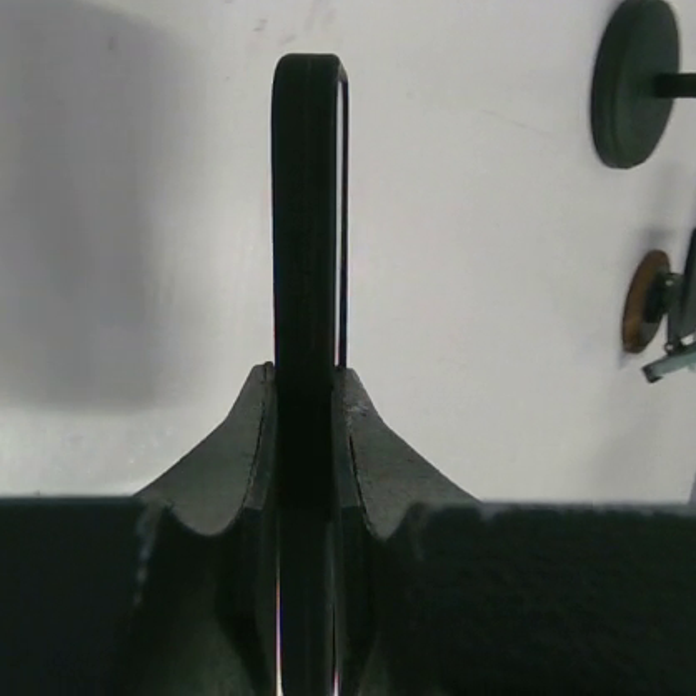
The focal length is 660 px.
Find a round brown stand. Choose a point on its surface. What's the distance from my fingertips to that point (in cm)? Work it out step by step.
Where the fingertips would meet: pixel (309, 382), depth ≈ 14.9 cm
Round brown stand: pixel (648, 300), depth ≈ 55.5 cm
Forward = object depth − fingertip depth = 55.5 − 14.9 = 40.6 cm
Right of the fingertips ≈ 28.5 cm
Down from the fingertips ≈ -2.3 cm
Distance = √(forward² + right² + down²) = √(40.6² + 28.5² + (-2.3)²) = 49.7 cm
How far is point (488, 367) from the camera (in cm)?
40.4
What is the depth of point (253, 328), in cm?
26.0
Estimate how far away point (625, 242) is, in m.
0.514
